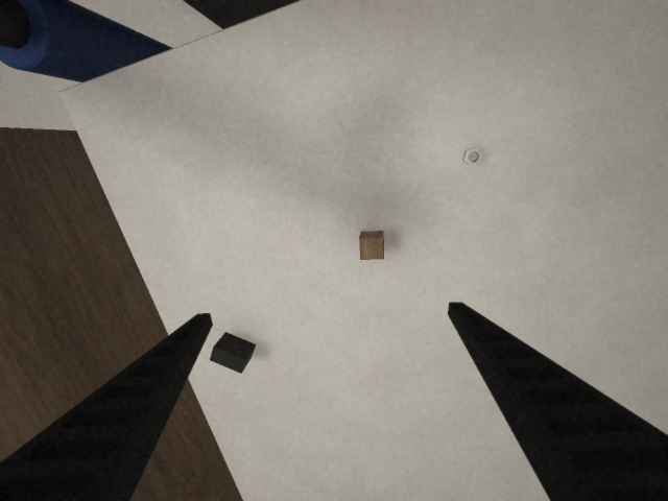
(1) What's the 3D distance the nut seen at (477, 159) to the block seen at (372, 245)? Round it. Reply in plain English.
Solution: Roughly 14 cm.
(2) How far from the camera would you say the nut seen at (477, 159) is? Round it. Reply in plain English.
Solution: 32 cm from the camera.
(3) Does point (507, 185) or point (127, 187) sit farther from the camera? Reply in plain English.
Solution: Point (127, 187) is further.
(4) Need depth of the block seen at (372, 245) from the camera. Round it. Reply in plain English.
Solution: Somewhere near 35 cm.
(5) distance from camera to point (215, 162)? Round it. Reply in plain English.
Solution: Roughly 37 cm from the viewpoint.
